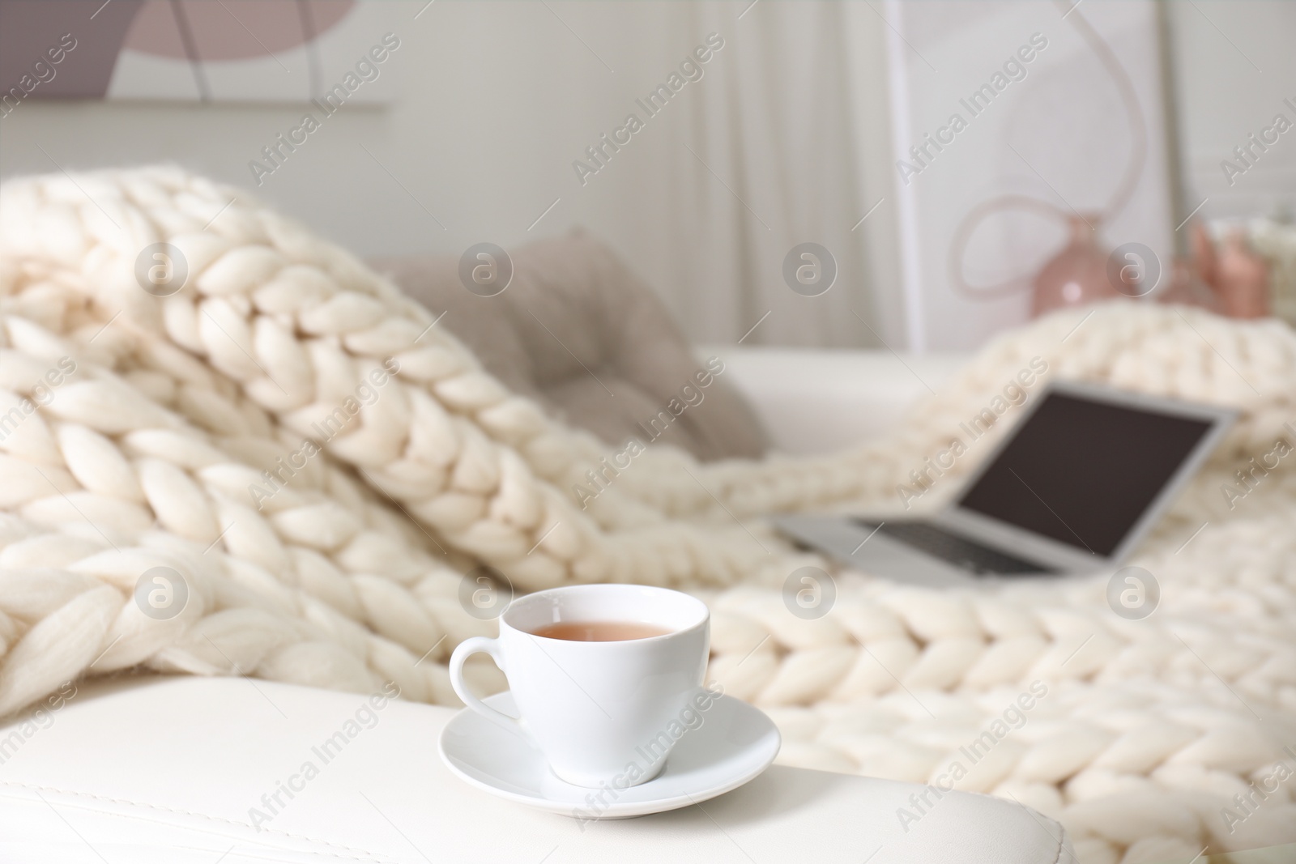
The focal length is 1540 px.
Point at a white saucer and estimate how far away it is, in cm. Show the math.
Pixel: (673, 789)
Endpoints: (447, 766), (777, 753)
Span in pixels = sqrt((777 - 447)**2 + (766 - 753)**2) = 330 px
Physical span ~ 15.5 cm
Distance = focal length * physical span / span in pixels = 1540 * 15.5 / 330 = 72.3 cm
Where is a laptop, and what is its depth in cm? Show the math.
Pixel: (1038, 494)
Endpoints: (801, 544), (1233, 420)
Span in pixels = sqrt((1233 - 801)**2 + (544 - 420)**2) = 449 px
Physical span ~ 37.4 cm
Distance = focal length * physical span / span in pixels = 1540 * 37.4 / 449 = 128.3 cm
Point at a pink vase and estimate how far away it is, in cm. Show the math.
Pixel: (1075, 272)
Endpoints: (1037, 317), (1097, 216)
Span in pixels = sqrt((1097 - 1037)**2 + (317 - 216)**2) = 117 px
Physical span ~ 15.3 cm
Distance = focal length * physical span / span in pixels = 1540 * 15.3 / 117 = 201.4 cm
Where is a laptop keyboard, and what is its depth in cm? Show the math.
Pixel: (957, 550)
Endpoints: (861, 521), (1055, 570)
Span in pixels = sqrt((1055 - 861)**2 + (570 - 521)**2) = 200 px
Physical span ~ 16.3 cm
Distance = focal length * physical span / span in pixels = 1540 * 16.3 / 200 = 125.5 cm
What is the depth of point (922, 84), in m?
2.278
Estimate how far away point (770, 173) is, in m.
2.447
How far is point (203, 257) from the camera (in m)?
0.944
